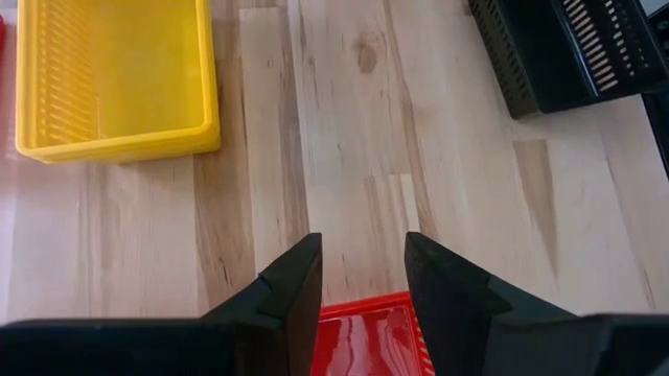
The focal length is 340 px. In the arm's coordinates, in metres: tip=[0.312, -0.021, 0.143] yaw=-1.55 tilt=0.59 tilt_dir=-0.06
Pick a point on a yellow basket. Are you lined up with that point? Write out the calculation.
Yellow basket: at (117, 104)
Spot straight below the gripper: (341, 263)
Offset right in the image ≈ -0.184 m
Offset up in the image ≈ 0.128 m
Image right, in the arm's axes = (cos(yaw), sin(yaw)) = (cos(-1.55), sin(-1.55)) = (0.021, -1.000)
Image up, in the arm's axes = (-sin(yaw), cos(yaw)) = (1.000, 0.021)
Move = offset right · image right + offset up · image up = -0.184 · (0.021, -1.000) + 0.128 · (1.000, 0.021) = (0.124, 0.187) m
New position = tip + move = (0.312, -0.021) + (0.124, 0.187) = (0.436, 0.166) m
Length of the move = √(0.124² + 0.187²) = 0.224 m
Lined up (within 0.02 m)? 0.224 ≥ 0.02, so no
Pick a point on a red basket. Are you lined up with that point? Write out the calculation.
Red basket: at (370, 344)
Spot straight below the gripper: (341, 263)
Offset right in the image ≈ 0.022 m
Offset up in the image ≈ -0.059 m
Image right, in the arm's axes = (cos(yaw), sin(yaw)) = (cos(-1.55), sin(-1.55)) = (0.021, -1.000)
Image up, in the arm's axes = (-sin(yaw), cos(yaw)) = (1.000, 0.021)
Move = offset right · image right + offset up · image up = 0.022 · (0.021, -1.000) + (-0.059) · (1.000, 0.021) = (-0.059, -0.023) m
New position = tip + move = (0.312, -0.021) + (-0.059, -0.023) = (0.253, -0.044) m
Length of the move = √((-0.059)² + (-0.023)²) = 0.063 m
Lined up (within 0.02 m)? 0.063 ≥ 0.02, so no
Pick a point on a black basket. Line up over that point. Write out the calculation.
Black basket: at (575, 52)
Spot straight below the gripper: (341, 263)
Offset right in the image ≈ 0.221 m
Offset up in the image ≈ 0.192 m
Image right, in the arm's axes = (cos(yaw), sin(yaw)) = (cos(-1.55), sin(-1.55)) = (0.021, -1.000)
Image up, in the arm's axes = (-sin(yaw), cos(yaw)) = (1.000, 0.021)
Move = offset right · image right + offset up · image up = 0.221 · (0.021, -1.000) + 0.192 · (1.000, 0.021) = (0.197, -0.217) m
New position = tip + move = (0.312, -0.021) + (0.197, -0.217) = (0.509, -0.238) m
Length of the move = √(0.197² + (-0.217)²) = 0.293 m
Lined up to begin with (within 0.02 m)? 0.293 ≥ 0.02, so no
